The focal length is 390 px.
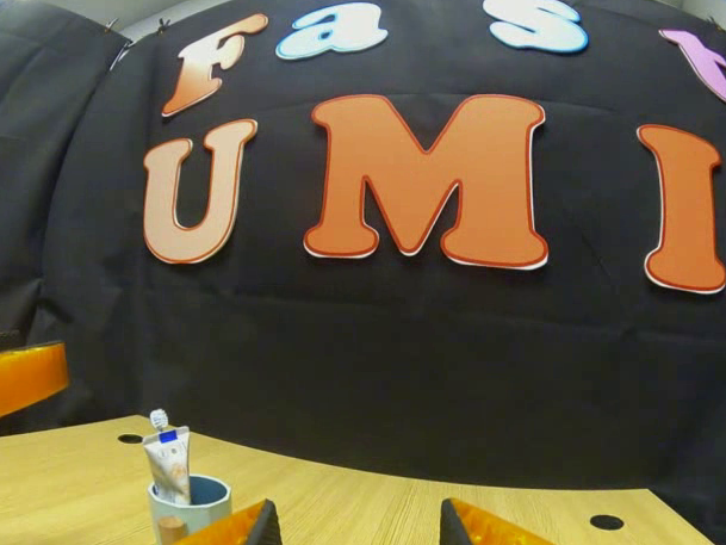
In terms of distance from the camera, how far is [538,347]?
54.5 cm

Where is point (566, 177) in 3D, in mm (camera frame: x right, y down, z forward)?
(327, -192, 547)

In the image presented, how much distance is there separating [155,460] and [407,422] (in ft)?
1.46

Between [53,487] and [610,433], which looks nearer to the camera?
[53,487]

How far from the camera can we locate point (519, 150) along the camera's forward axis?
1.872 feet

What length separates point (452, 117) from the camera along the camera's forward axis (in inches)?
23.75

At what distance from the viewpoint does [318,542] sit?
1.155ft

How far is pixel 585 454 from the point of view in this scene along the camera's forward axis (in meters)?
0.50

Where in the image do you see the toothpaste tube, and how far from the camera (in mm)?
(169,465), 237 mm

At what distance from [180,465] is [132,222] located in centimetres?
74.4

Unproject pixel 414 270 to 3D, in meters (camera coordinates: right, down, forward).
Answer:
(0.082, -0.006, 0.608)

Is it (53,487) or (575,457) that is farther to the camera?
(575,457)

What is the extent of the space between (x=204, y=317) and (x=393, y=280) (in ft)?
1.25

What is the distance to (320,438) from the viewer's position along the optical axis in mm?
625

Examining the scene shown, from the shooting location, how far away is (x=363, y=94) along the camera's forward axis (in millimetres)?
663

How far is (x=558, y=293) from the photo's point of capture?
0.54 meters

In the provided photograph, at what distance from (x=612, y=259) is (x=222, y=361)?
2.390 feet

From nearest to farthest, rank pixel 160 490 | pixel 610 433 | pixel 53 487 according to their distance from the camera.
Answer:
pixel 160 490
pixel 53 487
pixel 610 433
